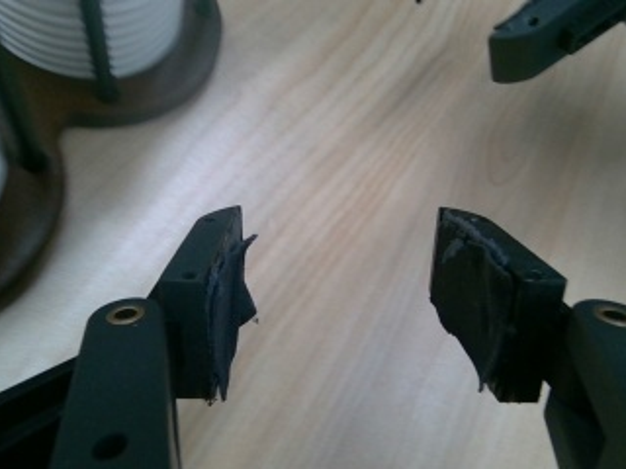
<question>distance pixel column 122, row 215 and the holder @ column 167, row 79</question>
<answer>About 6.0 centimetres apart.</answer>
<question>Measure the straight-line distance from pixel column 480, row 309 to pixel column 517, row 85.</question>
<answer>My estimate is 23.6 centimetres.</answer>
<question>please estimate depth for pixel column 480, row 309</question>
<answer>Pixel column 480, row 309 sits about 8.3 centimetres away.</answer>
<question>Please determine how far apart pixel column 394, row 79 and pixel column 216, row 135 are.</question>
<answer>My estimate is 10.9 centimetres.</answer>
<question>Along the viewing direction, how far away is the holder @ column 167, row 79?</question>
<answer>17.3 centimetres or so.</answer>
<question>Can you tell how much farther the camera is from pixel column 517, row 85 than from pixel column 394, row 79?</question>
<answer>3.6 centimetres.</answer>
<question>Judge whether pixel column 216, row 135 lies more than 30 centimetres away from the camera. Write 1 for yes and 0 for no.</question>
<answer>0</answer>
